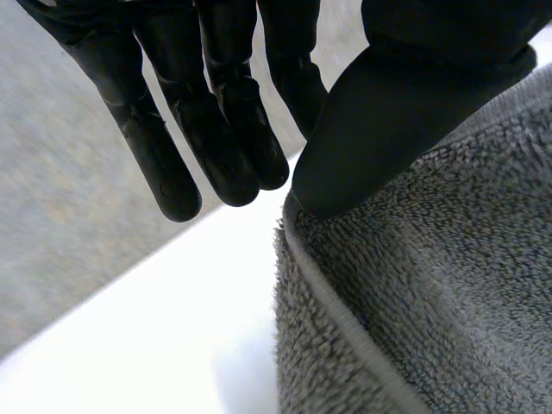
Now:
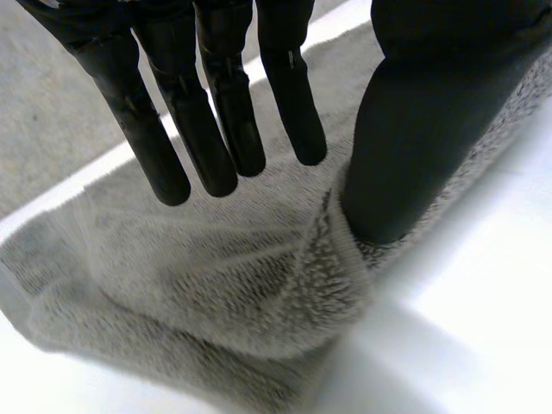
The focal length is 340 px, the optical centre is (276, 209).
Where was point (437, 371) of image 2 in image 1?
out of view
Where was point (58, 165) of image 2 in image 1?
[147, 242]
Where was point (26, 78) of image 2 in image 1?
[129, 170]
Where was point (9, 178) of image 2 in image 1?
[108, 255]
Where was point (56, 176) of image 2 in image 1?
[144, 251]
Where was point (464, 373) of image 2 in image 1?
out of view
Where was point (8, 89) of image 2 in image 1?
[114, 180]
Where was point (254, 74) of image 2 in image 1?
hidden
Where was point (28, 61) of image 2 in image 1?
[132, 156]
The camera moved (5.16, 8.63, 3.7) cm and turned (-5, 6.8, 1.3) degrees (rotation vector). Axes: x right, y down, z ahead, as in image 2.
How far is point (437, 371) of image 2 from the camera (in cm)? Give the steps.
Match in image 1: out of view, so can't triangulate
Estimated depth ≈ 14.3 cm
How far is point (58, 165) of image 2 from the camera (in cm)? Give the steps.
Match in image 1: (147, 242)
Lens distortion: small
Without the rotation = (147, 242) rotated by (5, -6.8, -1.3) degrees = (100, 217)
Shift in y = 217 - 165 = 52 px
Pixels from centre = 217 - 209 = 8 px
Depth = (focal length · move down - pixels from centre · move ahead) / shift = (340 · 8.63 - 8 · 3.7) / 52 = (2934.2 - 29.6) / 52 = 2904.6 / 52 = 55.9 cm
